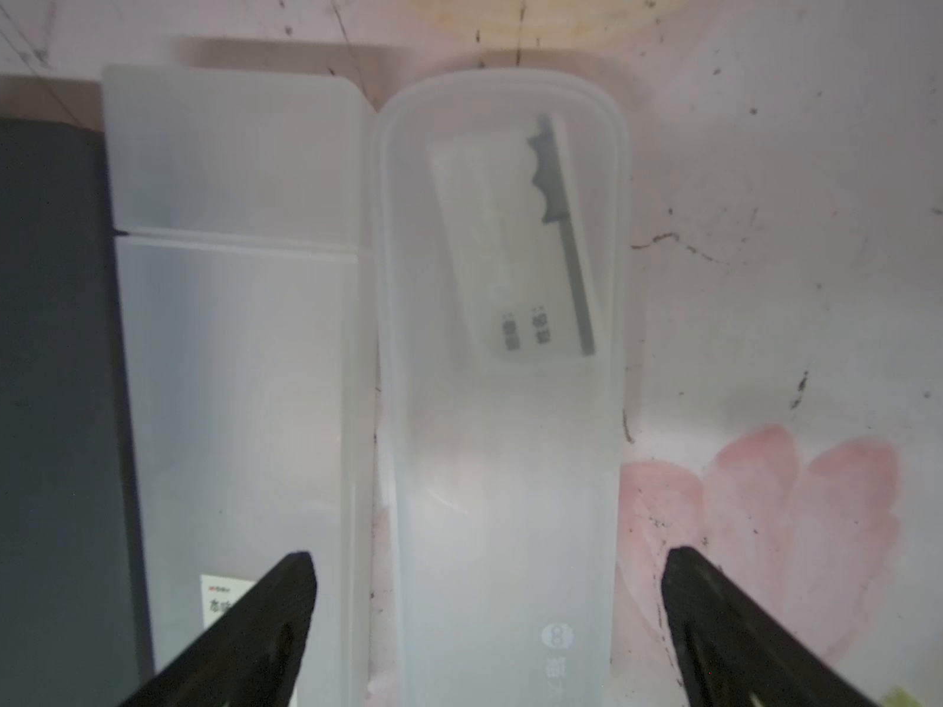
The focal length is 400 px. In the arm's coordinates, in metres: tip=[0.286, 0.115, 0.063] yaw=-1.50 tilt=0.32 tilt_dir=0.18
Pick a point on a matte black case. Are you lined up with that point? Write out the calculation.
Matte black case: at (29, 455)
Spot straight below the gripper: (492, 470)
Offset right in the picture ≈ -0.153 m
Offset up in the picture ≈ 0.010 m
Picture right, in the arm's axes = (cos(yaw), sin(yaw)) = (cos(-1.50), sin(-1.50)) = (0.071, -0.997)
Picture up, in the arm's axes = (-sin(yaw), cos(yaw)) = (0.997, 0.071)
Move = offset right * picture right + offset up * picture up = -0.153 * (0.071, -0.997) + 0.010 * (0.997, 0.071) = (-0.001, 0.153) m
New position = tip + move = (0.286, 0.115) + (-0.001, 0.153) = (0.285, 0.268) m
Length of the move = sqrt((-0.001)^2 + 0.153^2) = 0.153 m
Lined up (within 0.02 m)? 0.153 >= 0.02, so no
